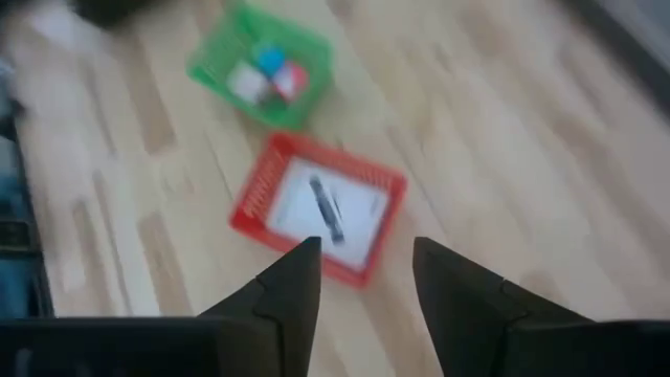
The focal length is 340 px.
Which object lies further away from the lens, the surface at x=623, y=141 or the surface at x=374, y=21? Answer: the surface at x=374, y=21
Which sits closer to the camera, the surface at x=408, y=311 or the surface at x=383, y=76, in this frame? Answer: the surface at x=408, y=311
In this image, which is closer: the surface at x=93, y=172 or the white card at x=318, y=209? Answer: the white card at x=318, y=209
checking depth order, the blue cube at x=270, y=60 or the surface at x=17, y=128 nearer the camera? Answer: the blue cube at x=270, y=60
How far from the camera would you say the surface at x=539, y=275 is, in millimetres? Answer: 326mm
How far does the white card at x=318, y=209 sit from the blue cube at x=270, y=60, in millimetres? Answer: 191mm
